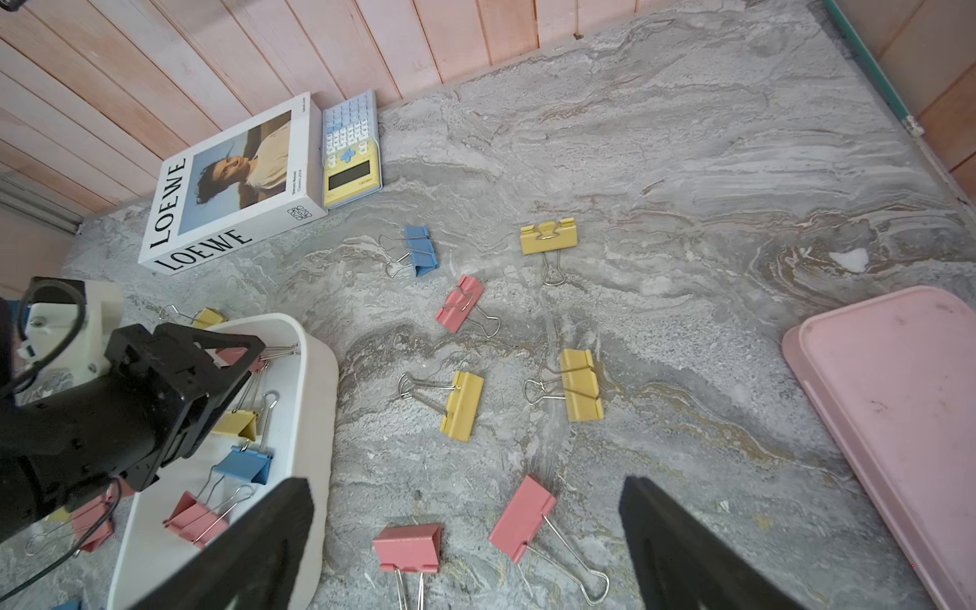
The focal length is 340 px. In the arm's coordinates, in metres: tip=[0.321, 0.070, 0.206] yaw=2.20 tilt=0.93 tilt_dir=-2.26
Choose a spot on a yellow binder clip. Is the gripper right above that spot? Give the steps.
Yellow binder clip: at (465, 386)
Where the gripper would land: (548, 476)
Gap right in the picture ~ -0.062 m
Gap up in the picture ~ 0.065 m
Picture right, in the arm's axes = (cos(yaw), sin(yaw)) = (cos(2.20), sin(2.20)) = (-0.589, 0.808)
Picture up, in the arm's axes = (-sin(yaw), cos(yaw)) = (-0.808, -0.589)
Move = gap right * picture right + gap up * picture up = -0.062 * (-0.589, 0.808) + 0.065 * (-0.808, -0.589) = (-0.016, -0.088) m
Target = tip + move = (0.321, 0.070) + (-0.016, -0.088) = (0.305, -0.018) m
Length of the move = sqrt((-0.016)**2 + (-0.088)**2) = 0.089 m
Lined up (within 0.02 m)? 0.089 >= 0.02, so no
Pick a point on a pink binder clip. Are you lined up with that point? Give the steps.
Pink binder clip: at (455, 308)
Where the gripper would land: (548, 476)
Gap right in the picture ~ -0.071 m
Gap up in the picture ~ 0.132 m
Picture right, in the arm's axes = (cos(yaw), sin(yaw)) = (cos(2.20), sin(2.20)) = (-0.589, 0.808)
Picture up, in the arm's axes = (-sin(yaw), cos(yaw)) = (-0.808, -0.589)
Move = gap right * picture right + gap up * picture up = -0.071 * (-0.589, 0.808) + 0.132 * (-0.808, -0.589) = (-0.065, -0.135) m
Target = tip + move = (0.321, 0.070) + (-0.065, -0.135) = (0.256, -0.065) m
Length of the move = sqrt((-0.065)**2 + (-0.135)**2) = 0.150 m
Lined up (within 0.02 m)? 0.150 >= 0.02, so no
